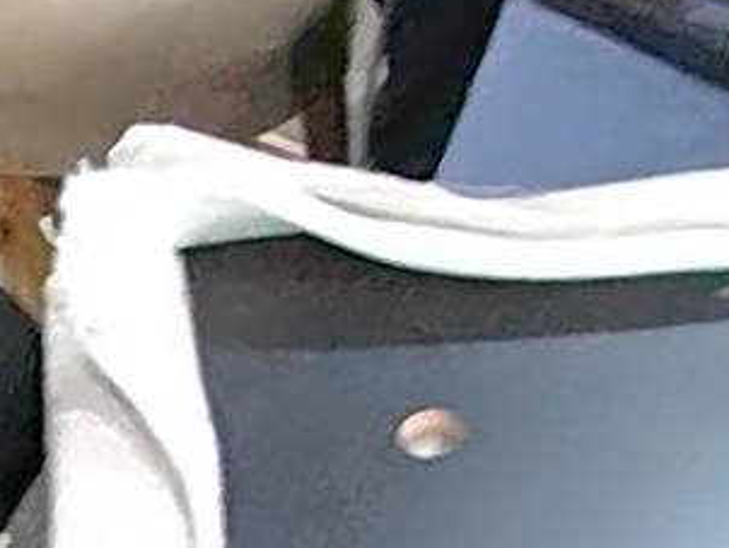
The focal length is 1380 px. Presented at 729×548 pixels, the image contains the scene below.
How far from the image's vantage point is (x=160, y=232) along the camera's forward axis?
49.7cm

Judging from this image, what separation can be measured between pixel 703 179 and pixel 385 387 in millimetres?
143

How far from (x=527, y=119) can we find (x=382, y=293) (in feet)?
1.16

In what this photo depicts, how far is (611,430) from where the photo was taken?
485mm

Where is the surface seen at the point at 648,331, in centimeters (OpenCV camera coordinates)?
(9.5, 2.0, 46.5)

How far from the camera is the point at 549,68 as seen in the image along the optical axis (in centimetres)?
76.7

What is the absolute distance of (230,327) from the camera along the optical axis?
0.49 m

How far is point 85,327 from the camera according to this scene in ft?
1.49

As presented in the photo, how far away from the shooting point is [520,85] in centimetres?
79.8

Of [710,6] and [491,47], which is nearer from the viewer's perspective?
[710,6]

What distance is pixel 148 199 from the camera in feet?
1.62

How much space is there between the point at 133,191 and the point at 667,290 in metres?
0.19

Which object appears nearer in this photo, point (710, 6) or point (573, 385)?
point (573, 385)

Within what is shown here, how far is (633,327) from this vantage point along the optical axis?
46.5cm

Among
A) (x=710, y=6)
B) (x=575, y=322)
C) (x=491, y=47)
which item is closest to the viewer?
(x=575, y=322)

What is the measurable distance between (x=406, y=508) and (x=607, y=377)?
0.09 m

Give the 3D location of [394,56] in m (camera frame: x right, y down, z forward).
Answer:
(0.022, -0.163, 1.039)

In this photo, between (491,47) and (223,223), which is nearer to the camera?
(223,223)

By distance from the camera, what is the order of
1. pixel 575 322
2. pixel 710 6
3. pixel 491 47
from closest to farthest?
pixel 575 322, pixel 710 6, pixel 491 47

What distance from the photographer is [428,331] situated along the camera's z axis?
474 millimetres

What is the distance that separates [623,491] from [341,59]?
2.126ft

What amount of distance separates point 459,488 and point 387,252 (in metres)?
0.10

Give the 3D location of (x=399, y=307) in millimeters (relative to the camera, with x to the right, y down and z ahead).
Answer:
(12, 12, 474)
